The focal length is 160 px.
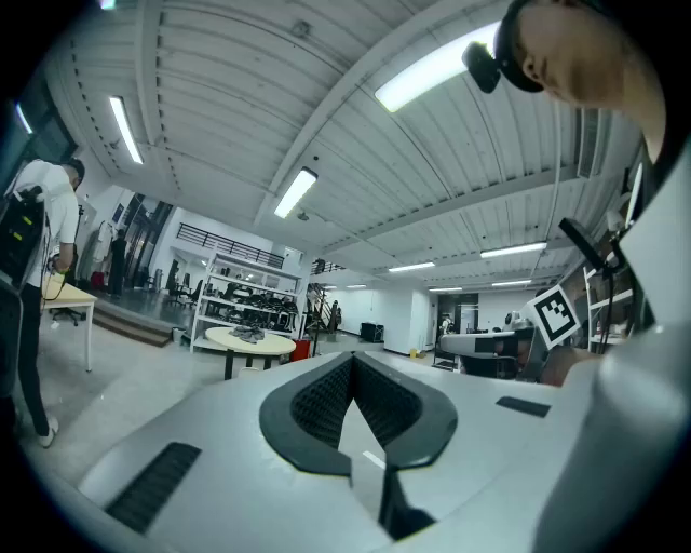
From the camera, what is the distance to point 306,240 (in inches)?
163.85

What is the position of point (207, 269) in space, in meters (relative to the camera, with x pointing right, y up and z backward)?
(-2.485, 0.088, -2.333)

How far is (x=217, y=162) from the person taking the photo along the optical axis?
5.573 feet

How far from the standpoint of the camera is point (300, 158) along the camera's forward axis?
171.2 cm

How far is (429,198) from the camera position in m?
2.044

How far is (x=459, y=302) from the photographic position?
572.3 cm

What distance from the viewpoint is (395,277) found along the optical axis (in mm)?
5841

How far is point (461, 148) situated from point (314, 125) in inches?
57.32

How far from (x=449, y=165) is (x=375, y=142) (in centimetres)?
88.1

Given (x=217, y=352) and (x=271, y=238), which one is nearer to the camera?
(x=217, y=352)

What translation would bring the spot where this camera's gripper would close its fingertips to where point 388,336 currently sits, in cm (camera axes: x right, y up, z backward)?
(145.0, -227.8, -569.1)

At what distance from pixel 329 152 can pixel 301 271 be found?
2913 mm

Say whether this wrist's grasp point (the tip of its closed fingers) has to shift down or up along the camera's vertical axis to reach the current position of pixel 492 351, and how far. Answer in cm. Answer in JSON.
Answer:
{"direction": "down", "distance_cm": 4.4}

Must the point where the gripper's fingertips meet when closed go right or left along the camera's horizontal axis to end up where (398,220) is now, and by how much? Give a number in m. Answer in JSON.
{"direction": "right", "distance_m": 0.834}

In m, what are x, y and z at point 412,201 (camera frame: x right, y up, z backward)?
(0.935, 1.076, -2.188)

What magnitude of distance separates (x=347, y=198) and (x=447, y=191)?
1446 mm

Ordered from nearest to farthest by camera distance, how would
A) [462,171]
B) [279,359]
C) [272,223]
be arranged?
[462,171] < [279,359] < [272,223]

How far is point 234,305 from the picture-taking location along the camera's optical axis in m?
2.580

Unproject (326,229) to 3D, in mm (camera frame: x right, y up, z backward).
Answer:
(-494, 982, -3456)

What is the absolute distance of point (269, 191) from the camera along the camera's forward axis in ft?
6.723

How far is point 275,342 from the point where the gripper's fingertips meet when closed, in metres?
1.872

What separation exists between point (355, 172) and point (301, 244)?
2.651 metres

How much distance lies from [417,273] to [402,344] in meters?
2.534

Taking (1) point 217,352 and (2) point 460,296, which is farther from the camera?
(2) point 460,296

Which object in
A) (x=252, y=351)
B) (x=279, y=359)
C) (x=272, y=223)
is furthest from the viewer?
(x=272, y=223)

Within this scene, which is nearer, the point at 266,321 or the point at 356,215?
the point at 356,215

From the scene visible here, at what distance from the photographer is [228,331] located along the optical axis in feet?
5.248
